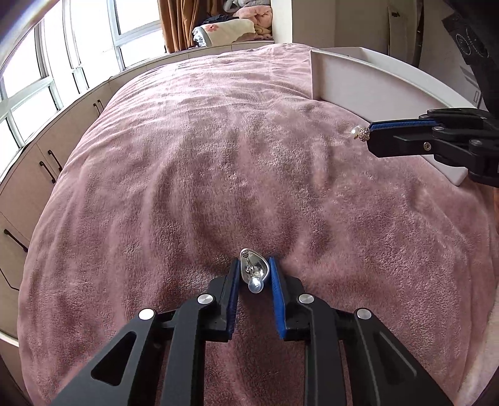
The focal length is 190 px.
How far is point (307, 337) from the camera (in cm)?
6.5
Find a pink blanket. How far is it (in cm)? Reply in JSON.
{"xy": [218, 156], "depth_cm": 17.8}
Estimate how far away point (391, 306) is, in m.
0.10
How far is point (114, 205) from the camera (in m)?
0.15
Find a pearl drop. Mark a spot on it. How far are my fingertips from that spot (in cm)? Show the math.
Where the fingertips would meet: pixel (251, 265), depth ≈ 13.1 cm
Pearl drop: pixel (254, 272), depth ≈ 11.0 cm
Ahead = object depth - fingertip depth = 11.0 - 13.1 = -2.1 cm
Right of the fingertips ≈ 0.2 cm
Down from the fingertips ≈ -0.1 cm
Distance = sqrt(ahead^2 + right^2 + down^2) = sqrt((-2.1)^2 + 0.2^2 + (-0.1)^2) = 2.1 cm
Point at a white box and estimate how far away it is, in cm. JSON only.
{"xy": [359, 81], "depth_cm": 19.5}
